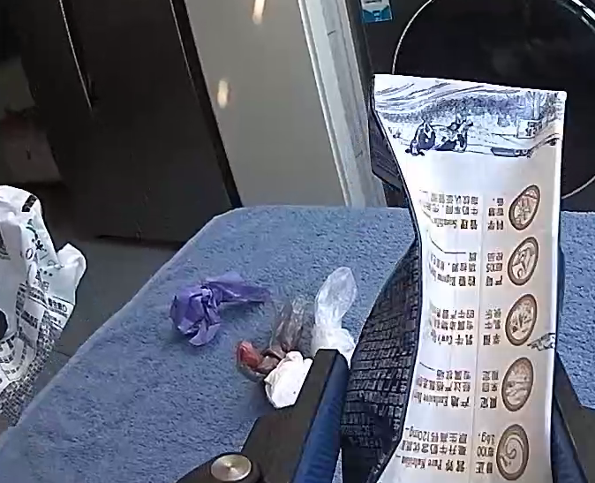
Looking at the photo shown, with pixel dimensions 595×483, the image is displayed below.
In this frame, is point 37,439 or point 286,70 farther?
point 286,70

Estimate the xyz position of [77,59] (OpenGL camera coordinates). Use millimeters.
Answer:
(-731, 555, -1575)

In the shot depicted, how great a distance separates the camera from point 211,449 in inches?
15.05

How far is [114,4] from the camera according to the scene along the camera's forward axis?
1365 mm

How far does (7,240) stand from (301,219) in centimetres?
41.9

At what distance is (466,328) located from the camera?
0.328ft

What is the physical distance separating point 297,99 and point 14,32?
4.210 feet

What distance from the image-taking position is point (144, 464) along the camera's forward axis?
386 millimetres

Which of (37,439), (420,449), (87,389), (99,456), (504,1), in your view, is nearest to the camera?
(420,449)

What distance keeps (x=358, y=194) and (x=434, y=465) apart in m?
1.18

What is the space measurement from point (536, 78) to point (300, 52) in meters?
0.48

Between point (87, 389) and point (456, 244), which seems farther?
point (87, 389)

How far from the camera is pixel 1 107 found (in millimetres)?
2985

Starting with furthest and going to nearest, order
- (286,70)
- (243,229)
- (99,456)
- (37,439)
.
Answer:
(286,70)
(243,229)
(37,439)
(99,456)

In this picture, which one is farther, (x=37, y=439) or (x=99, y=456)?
(x=37, y=439)

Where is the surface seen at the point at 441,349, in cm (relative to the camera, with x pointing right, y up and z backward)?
(2.7, -2.1, -10.0)

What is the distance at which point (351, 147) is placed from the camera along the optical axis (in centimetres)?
121.7

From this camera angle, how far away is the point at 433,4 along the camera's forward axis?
3.070 ft

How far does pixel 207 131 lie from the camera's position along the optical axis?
140.9 cm

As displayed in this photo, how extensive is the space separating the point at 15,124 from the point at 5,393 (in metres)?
3.06

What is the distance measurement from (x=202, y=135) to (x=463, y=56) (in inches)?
29.22

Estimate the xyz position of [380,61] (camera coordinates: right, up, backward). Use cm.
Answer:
(16.0, 37.1, -107.2)

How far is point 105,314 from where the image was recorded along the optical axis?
1.61 metres
